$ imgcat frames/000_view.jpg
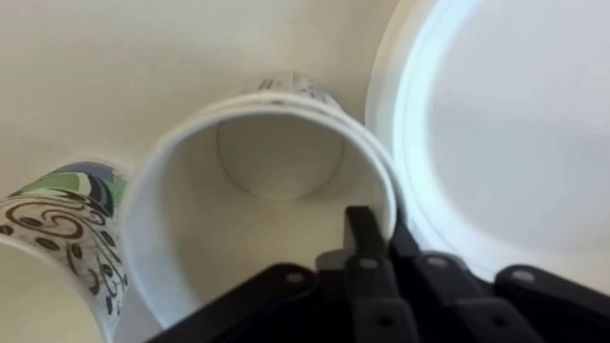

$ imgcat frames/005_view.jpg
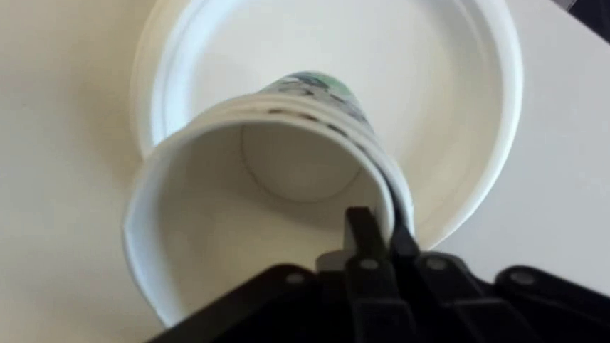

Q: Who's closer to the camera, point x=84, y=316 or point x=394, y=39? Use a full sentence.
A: Comparing point x=84, y=316 with point x=394, y=39, the nearer to the camera is point x=394, y=39.
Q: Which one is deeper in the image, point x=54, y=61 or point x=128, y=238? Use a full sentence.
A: Measured from the camera, the farther of point x=128, y=238 and point x=54, y=61 is point x=54, y=61.
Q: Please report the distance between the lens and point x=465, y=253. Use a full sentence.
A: Relative to the camera, point x=465, y=253 sits at a depth of 368 mm.
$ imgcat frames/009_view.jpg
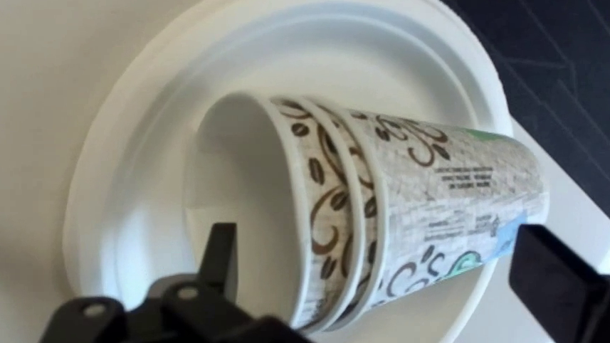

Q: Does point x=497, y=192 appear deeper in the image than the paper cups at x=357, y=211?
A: Yep
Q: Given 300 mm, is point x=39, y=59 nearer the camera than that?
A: Yep
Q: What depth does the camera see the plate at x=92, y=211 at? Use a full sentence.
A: The depth of the plate at x=92, y=211 is 202 mm.
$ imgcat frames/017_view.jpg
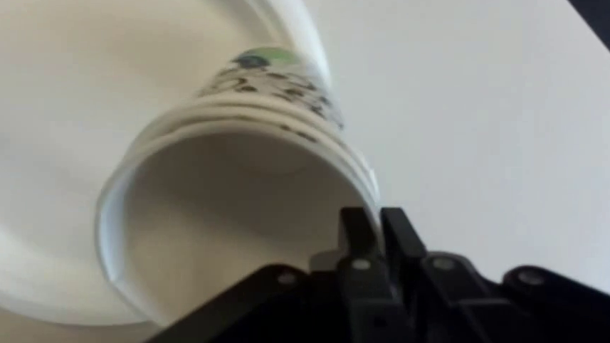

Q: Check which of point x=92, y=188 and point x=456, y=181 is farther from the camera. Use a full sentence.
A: When point x=92, y=188 and point x=456, y=181 are compared by camera distance, the farther is point x=456, y=181.
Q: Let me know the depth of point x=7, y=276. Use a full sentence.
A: In camera coordinates, point x=7, y=276 has a depth of 281 mm.
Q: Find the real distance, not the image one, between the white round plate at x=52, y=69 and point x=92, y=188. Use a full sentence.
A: Point x=92, y=188 lies at a distance from the white round plate at x=52, y=69 of about 66 mm.
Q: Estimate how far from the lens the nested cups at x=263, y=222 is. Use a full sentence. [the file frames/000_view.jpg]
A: The depth of the nested cups at x=263, y=222 is 238 mm.
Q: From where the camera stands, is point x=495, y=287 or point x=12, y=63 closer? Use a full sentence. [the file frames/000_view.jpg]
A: Comparing how far point x=495, y=287 and point x=12, y=63 are from the camera, the nearer is point x=495, y=287.
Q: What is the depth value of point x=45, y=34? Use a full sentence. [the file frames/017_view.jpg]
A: The z-distance from the camera to point x=45, y=34 is 241 mm.
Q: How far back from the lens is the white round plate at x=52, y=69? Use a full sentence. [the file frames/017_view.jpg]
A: Judging by eye, the white round plate at x=52, y=69 is 248 mm from the camera.
